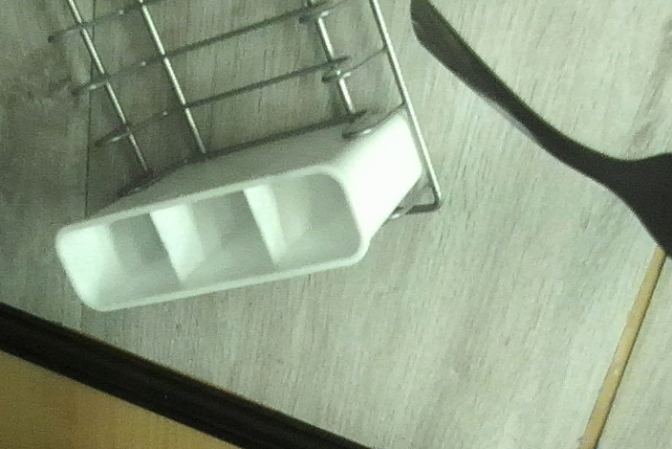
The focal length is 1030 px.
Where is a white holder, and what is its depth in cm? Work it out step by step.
Position in the image: (269, 213)
Opposite edges: (63, 265), (421, 175)
Span in pixels = √((421 - 63)² + (265 - 175)²) = 369 px
True span ≈ 17.2 cm
Depth = focal length · true span / span in pixels = 1030 · 17.2 / 369 = 48.0 cm
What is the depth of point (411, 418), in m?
0.590
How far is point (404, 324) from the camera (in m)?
0.560
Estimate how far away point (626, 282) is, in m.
0.507
